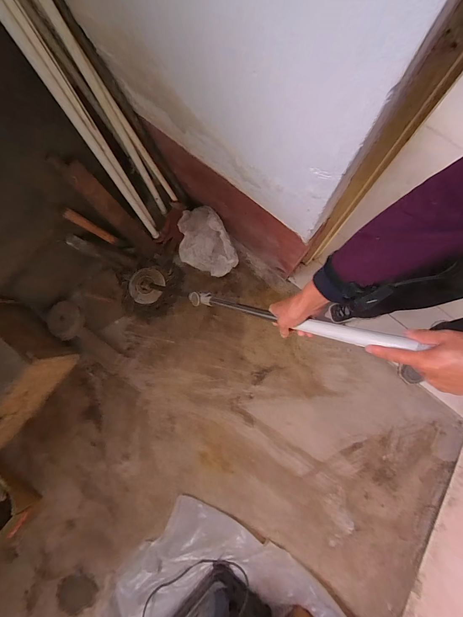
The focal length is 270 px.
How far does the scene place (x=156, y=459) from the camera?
109.9 centimetres

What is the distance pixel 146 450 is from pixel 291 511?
24.72 inches

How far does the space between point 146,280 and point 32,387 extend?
1.864 ft

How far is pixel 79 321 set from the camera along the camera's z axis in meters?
1.105

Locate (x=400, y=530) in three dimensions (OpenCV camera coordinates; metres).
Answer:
(0.629, 0.826, 1.002)

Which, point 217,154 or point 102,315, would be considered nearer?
point 217,154

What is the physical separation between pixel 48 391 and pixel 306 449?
3.510 feet

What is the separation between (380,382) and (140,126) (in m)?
1.224

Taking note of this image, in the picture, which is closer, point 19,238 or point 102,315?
point 19,238

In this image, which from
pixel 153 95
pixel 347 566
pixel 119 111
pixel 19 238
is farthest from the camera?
pixel 347 566

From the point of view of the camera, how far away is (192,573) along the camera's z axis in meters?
1.048

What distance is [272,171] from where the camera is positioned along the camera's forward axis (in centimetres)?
55.8

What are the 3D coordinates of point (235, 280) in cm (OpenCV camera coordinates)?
(1.5, -12.0, 115.0)

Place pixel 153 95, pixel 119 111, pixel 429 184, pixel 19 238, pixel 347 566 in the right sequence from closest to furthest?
pixel 429 184, pixel 153 95, pixel 119 111, pixel 19 238, pixel 347 566

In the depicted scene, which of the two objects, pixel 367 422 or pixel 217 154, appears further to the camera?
pixel 367 422

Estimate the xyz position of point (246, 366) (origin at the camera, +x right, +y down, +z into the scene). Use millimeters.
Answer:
(60, 240, 1116)

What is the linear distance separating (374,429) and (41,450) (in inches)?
53.44

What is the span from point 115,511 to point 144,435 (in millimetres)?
315

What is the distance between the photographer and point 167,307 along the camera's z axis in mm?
1113

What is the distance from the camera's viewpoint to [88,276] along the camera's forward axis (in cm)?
113.2

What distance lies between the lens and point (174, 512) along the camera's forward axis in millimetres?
1047

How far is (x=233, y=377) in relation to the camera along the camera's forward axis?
1115 mm

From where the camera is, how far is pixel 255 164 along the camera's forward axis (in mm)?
575
